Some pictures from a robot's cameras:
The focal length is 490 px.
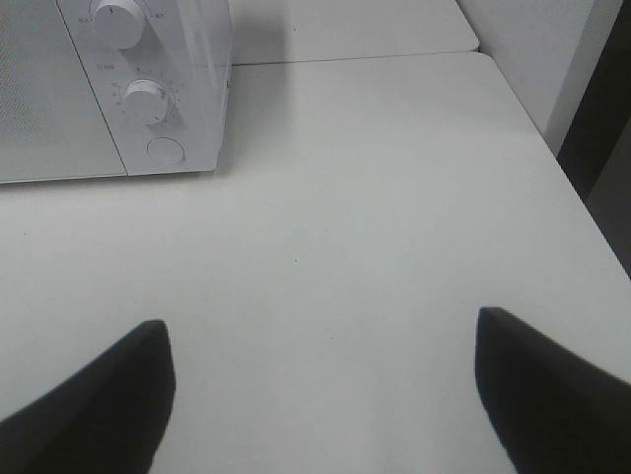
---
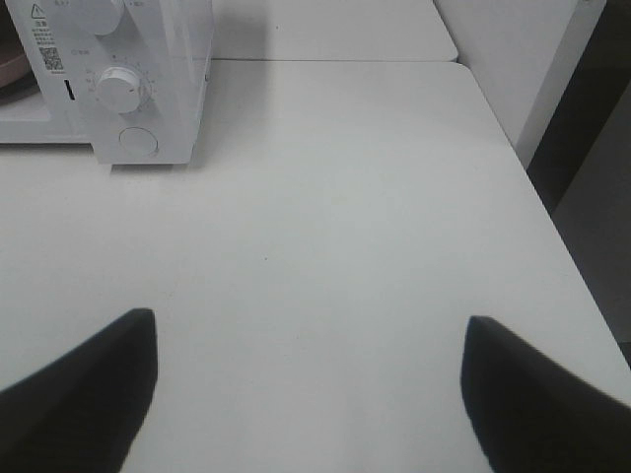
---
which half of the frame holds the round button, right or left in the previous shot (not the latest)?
left
